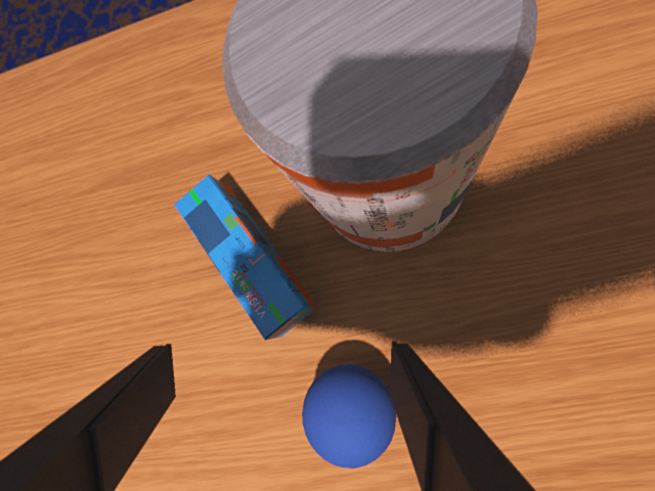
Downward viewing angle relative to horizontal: 74°
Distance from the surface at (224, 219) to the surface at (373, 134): 118 mm
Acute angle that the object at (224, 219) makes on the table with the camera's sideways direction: 52°
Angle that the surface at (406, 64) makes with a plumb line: 90°
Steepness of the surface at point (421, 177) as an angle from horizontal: 90°
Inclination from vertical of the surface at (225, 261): 90°
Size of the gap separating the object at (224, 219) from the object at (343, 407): 27 mm
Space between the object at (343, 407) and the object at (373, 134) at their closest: 54 mm
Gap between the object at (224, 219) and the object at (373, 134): 32 mm
